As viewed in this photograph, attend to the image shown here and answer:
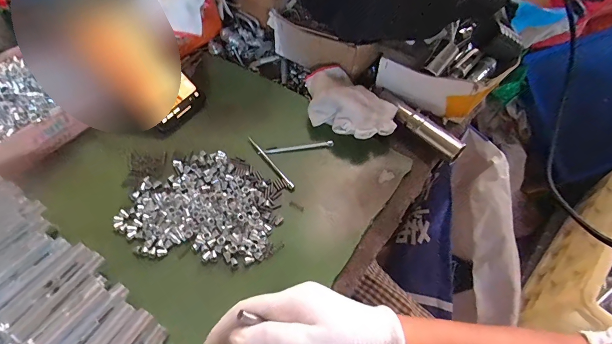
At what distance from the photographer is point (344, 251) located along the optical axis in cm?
35.2

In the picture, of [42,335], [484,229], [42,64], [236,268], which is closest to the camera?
[42,335]

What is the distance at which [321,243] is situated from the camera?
1.162 feet

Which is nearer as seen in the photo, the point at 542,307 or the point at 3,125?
the point at 3,125

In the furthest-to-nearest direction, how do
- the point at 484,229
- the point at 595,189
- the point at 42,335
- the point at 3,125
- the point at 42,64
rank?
the point at 595,189 → the point at 484,229 → the point at 42,64 → the point at 3,125 → the point at 42,335

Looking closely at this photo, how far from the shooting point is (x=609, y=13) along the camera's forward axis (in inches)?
30.64

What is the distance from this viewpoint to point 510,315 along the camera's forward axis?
54.0cm

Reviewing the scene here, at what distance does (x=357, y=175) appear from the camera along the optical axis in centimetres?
39.8

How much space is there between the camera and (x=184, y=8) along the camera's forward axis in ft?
1.434

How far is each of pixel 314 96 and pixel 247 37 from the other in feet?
0.553

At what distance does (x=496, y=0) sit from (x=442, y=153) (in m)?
0.180

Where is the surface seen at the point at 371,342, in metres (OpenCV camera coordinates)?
(0.045, 0.117, 0.242)

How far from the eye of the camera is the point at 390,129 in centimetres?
40.3

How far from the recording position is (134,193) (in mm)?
386

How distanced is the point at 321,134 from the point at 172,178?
180 millimetres

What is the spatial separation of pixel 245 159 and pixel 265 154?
24mm

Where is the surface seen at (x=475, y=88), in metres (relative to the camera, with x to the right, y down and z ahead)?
(0.197, -0.097, 0.409)

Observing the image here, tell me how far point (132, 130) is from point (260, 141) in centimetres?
15.5

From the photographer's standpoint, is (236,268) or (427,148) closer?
(236,268)

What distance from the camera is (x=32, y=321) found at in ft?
0.947

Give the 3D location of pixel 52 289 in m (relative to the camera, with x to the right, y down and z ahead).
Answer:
(-0.221, 0.102, 0.306)

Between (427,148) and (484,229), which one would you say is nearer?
(427,148)

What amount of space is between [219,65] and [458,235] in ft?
1.868
